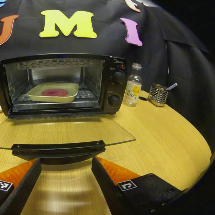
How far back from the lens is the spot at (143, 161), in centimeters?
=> 19.4 centimeters
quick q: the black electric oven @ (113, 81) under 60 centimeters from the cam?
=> Yep
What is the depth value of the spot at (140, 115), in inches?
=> 15.2 inches
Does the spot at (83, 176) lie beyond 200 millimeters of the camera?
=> Nope
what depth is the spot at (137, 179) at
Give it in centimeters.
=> 7.6 centimeters
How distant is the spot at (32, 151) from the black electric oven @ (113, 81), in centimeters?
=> 23.8 centimeters
